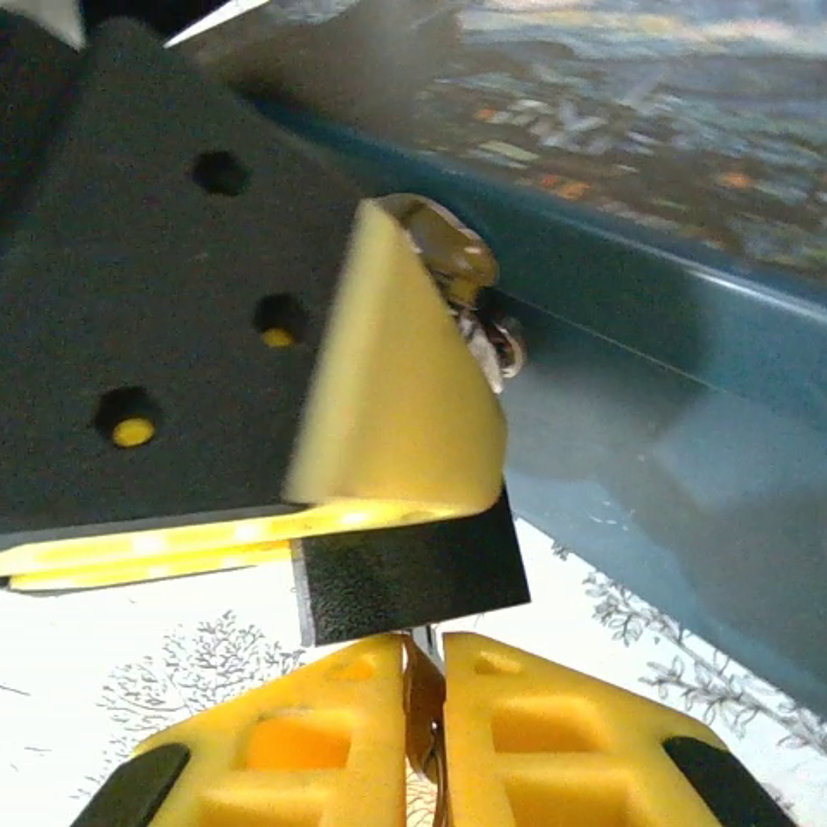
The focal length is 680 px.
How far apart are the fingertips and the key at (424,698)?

roughly 10 mm

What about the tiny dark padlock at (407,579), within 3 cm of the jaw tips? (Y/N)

Y

